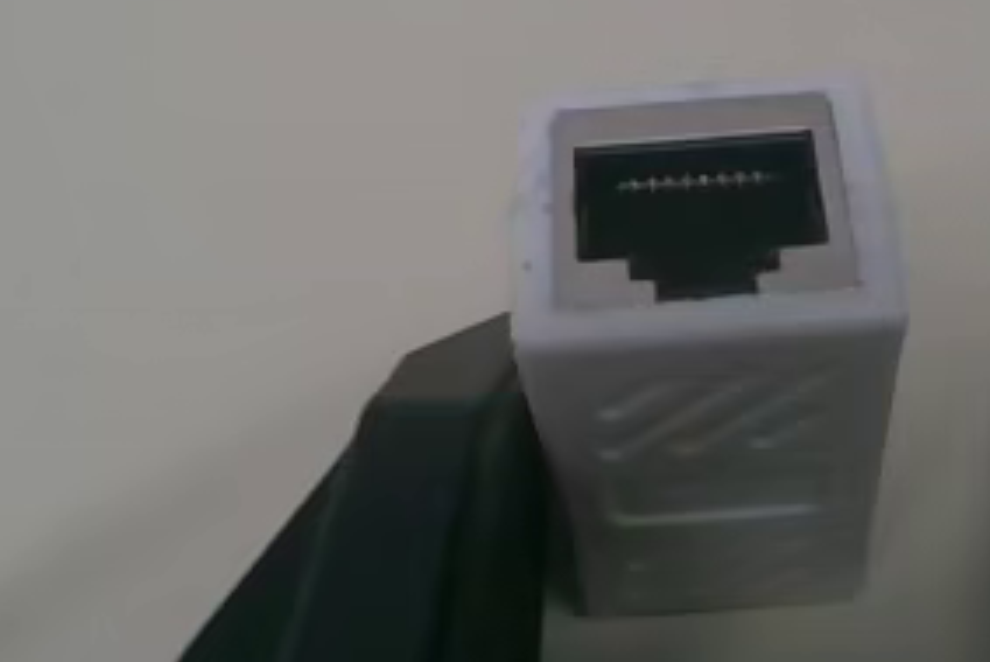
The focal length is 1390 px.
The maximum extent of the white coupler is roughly 3.4 cm.
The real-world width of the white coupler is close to 2.1 cm.
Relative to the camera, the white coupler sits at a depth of 7.4 cm.
